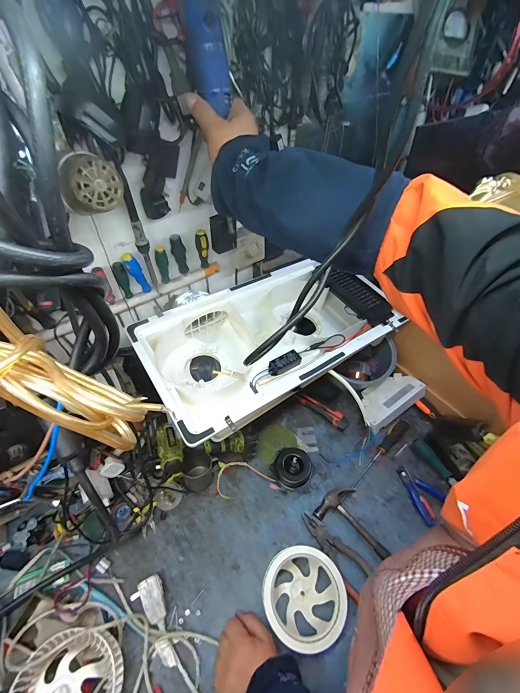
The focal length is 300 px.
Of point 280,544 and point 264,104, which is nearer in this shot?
point 264,104

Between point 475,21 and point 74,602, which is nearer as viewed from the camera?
point 74,602

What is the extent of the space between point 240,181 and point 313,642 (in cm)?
70.8

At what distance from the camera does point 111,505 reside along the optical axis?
0.636 m

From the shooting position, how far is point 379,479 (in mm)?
705

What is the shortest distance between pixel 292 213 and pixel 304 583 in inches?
25.35

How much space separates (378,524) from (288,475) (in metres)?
0.217

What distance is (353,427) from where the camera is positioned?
0.796 m

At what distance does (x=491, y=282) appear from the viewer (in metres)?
0.216

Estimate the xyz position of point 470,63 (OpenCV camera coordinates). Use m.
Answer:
(0.500, -0.674, 0.708)

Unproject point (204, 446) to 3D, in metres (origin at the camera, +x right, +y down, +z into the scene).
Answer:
(-0.127, 0.226, 0.675)

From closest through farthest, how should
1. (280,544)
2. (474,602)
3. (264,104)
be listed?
1. (474,602)
2. (264,104)
3. (280,544)

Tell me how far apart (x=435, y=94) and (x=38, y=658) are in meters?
1.395

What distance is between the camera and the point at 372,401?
0.813m

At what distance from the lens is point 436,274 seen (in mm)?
257

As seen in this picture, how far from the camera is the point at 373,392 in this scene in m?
0.825

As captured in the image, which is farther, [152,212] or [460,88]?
[460,88]

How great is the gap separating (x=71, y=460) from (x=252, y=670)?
427mm

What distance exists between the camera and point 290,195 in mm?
336

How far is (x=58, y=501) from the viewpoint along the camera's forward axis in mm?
525

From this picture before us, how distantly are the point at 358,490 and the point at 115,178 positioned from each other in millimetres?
757

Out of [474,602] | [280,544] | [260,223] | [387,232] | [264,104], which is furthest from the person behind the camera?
[280,544]

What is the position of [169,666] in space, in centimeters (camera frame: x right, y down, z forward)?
(-15.1, 53.8, 50.0)
